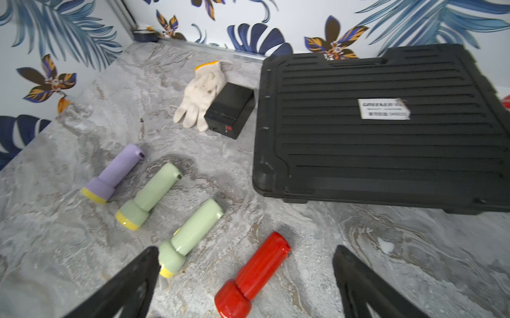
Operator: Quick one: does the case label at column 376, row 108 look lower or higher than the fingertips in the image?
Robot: higher
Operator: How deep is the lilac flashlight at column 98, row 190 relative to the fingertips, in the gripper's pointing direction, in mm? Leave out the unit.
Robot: 206
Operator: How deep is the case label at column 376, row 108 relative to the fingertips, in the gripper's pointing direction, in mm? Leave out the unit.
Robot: 222
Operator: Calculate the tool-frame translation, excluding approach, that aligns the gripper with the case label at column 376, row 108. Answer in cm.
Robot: right: 20.2; up: 2.4
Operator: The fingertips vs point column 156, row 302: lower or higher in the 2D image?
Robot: higher
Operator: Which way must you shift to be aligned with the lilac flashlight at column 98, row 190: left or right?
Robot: left
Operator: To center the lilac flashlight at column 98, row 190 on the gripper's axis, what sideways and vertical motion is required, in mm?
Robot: left: 280; down: 115
